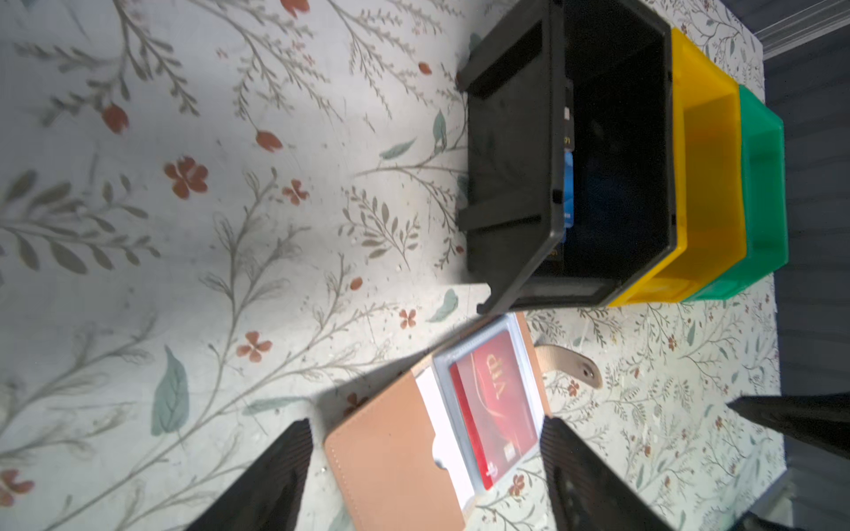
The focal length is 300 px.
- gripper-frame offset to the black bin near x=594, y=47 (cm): right: 12, then up: 12, then forward: 18
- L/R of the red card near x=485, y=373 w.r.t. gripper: right
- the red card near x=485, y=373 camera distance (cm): 20
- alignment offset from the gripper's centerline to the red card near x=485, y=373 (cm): right: 4, then down: 6
